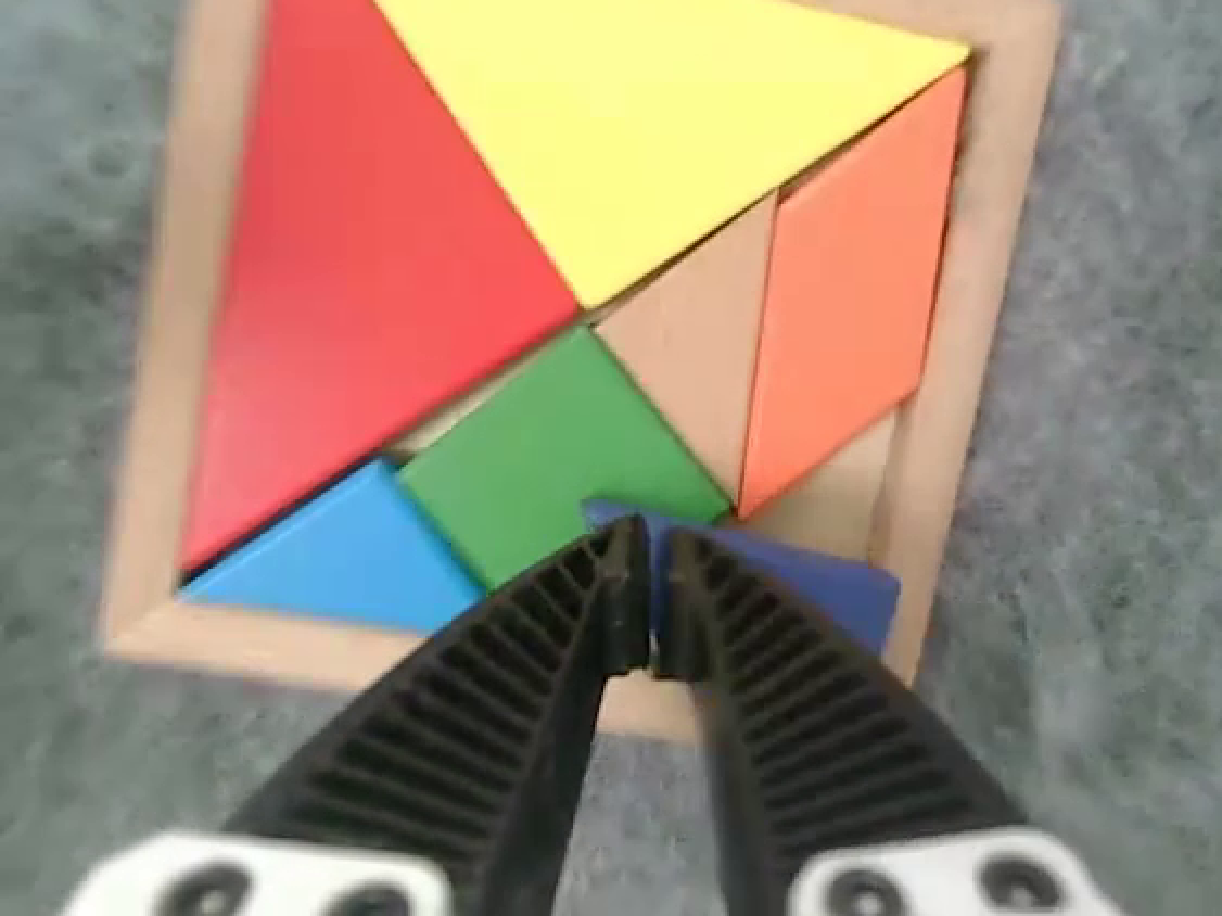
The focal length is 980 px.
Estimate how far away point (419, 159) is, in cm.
14.4
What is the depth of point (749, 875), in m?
0.081
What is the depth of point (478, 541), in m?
0.147
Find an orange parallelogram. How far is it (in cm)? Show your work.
Position in the image: (851, 296)
Opposite edges: (766, 281), (934, 305)
Size in pixels = √((934 - 766)² + (305 - 281)²) = 170 px
Actual size ≈ 2.6 cm
Distance from the camera = focal length · actual size / size in pixels = 980 · 2.6 / 170 = 15.0 cm
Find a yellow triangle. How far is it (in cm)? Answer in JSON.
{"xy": [628, 81], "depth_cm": 14.7}
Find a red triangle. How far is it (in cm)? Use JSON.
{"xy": [359, 242], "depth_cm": 14.4}
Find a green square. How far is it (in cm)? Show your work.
Position in the image: (569, 443)
Opposite edges: (467, 568), (657, 413)
Size in pixels = √((657 - 467)² + (568 - 413)²) = 245 px
Actual size ≈ 3.7 cm
Distance from the camera = focal length · actual size / size in pixels = 980 · 3.7 / 245 = 14.8 cm
